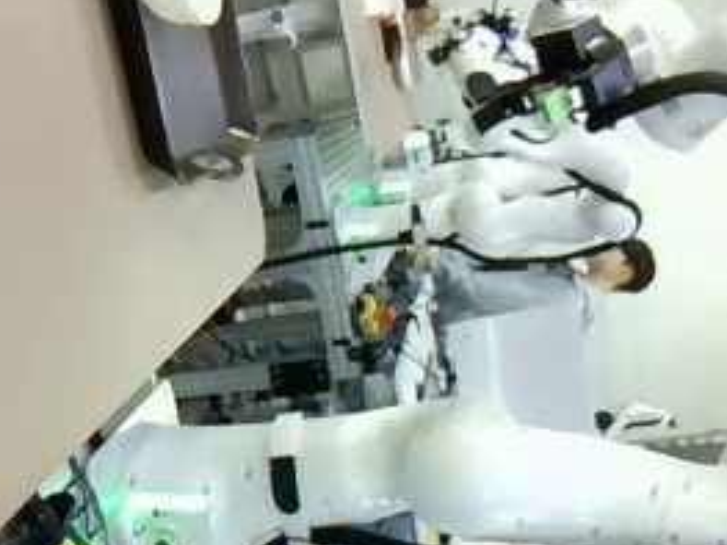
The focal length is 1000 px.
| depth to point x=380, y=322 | 2911 mm |
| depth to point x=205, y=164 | 892 mm |
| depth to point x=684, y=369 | 4260 mm |
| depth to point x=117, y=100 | 788 mm |
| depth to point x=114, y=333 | 721 mm |
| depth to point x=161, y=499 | 1012 mm |
